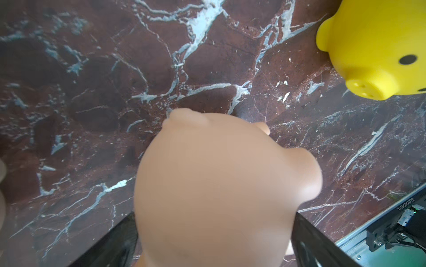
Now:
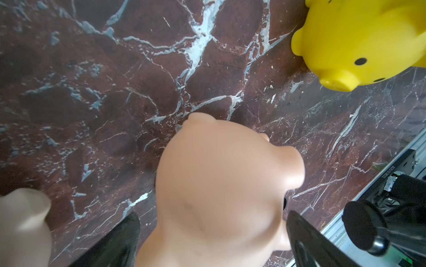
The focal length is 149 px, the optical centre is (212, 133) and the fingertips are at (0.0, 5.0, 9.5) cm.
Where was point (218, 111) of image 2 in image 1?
[219, 100]
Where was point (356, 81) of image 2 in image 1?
[394, 87]
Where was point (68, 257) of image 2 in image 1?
[30, 235]
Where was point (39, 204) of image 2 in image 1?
out of view
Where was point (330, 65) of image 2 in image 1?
[363, 62]
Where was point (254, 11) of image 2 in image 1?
out of view
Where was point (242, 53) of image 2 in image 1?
[256, 37]
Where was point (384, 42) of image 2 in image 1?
out of view
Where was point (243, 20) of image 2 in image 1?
out of view
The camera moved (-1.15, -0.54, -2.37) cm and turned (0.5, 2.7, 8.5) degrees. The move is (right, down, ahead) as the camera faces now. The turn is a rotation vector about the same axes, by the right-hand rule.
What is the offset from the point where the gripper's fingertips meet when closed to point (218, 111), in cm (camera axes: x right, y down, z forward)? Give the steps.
Same point in image 1: (219, 100)
Lens distortion: small
With the camera's turn undone = (219, 100) rotated by (-0.5, -2.7, -8.5) degrees = (207, 101)
Parallax in x = 207 - 218 = -11 px
Pixels from centre = 207 - 212 = -5 px
Depth = (focal length · move right - pixels from centre · move ahead) / parallax = (149 · (-1.15) - (-5) · (-2.37)) / (-11) = (-171.35 - 11.85) / (-11) = -183.2 / (-11) = 16.7 cm
Right of the camera ≈ 0.7 cm
Down from the camera ≈ -2.3 cm
From the fingertips = (right, down, depth) - fingertips = (0.7, -2.3, 16.7) - (0.0, 5.0, 9.5) = (0.7, -7.3, 7.2) cm
Between the fingers? no
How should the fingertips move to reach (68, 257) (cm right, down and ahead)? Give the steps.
Same point in image 1: (30, 235)
Lens distortion: small
With the camera's turn undone = (30, 235) rotated by (-0.5, -2.7, -8.5) degrees = (29, 271)
Parallax in x = 29 - 68 = -39 px
Pixels from centre = 29 - 212 = -183 px
Depth = (focal length · move right - pixels from centre · move ahead) / parallax = (149 · (-1.15) - (-183) · (-2.37)) / (-39) = (-171.35 - 433.71) / (-39) = -605.06 / (-39) = 15.5 cm
Right of the camera ≈ -15.0 cm
Down from the camera ≈ 12.1 cm
From the fingertips = (right, down, depth) - fingertips = (-15.0, 12.1, 15.5) - (0.0, 5.0, 9.5) = (-15.0, 7.1, 6.0) cm
Between the fingers? no
